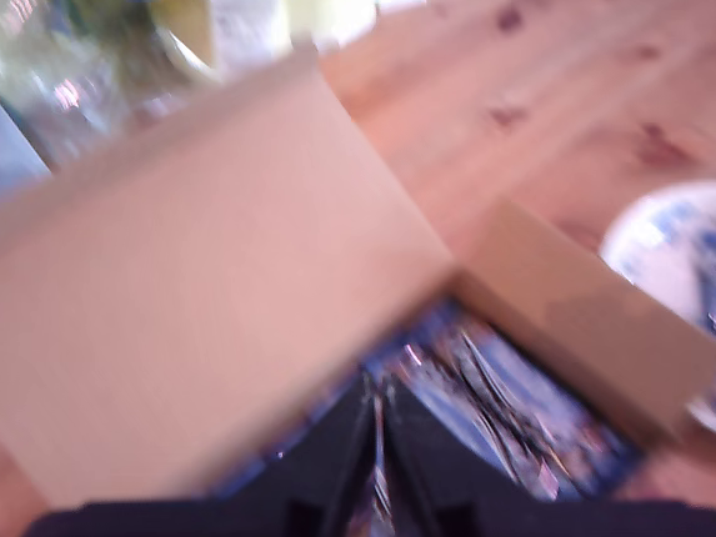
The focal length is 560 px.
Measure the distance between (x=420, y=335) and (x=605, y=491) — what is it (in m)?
0.12

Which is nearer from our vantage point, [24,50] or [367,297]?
[367,297]

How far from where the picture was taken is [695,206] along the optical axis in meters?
0.40

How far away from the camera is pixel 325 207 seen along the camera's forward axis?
0.983 feet

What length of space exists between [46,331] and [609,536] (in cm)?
25.9

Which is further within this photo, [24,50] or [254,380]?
[24,50]

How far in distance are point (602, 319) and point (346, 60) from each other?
0.39 m

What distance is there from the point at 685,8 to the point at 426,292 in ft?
1.57

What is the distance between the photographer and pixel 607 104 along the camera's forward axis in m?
0.50

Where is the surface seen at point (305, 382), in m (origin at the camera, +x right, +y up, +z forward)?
(-0.026, -0.057, 0.284)

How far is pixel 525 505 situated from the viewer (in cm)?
5.8

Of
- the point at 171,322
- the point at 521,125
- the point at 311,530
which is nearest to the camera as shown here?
the point at 311,530

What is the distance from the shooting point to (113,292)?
26.4cm

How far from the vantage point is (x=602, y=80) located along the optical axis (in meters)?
0.52

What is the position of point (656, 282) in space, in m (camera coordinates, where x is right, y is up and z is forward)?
(0.208, -0.010, 0.394)

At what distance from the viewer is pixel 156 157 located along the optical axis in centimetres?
27.3

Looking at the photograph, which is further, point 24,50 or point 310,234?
point 24,50

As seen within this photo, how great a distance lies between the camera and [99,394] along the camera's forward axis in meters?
0.26

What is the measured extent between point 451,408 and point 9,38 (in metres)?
0.42

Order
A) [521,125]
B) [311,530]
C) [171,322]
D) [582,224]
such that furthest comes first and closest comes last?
[521,125] → [582,224] → [171,322] → [311,530]

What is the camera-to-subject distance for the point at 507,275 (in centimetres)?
30.0

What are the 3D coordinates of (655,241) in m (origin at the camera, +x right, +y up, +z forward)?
(0.212, 0.019, 0.404)

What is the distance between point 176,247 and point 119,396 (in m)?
0.07
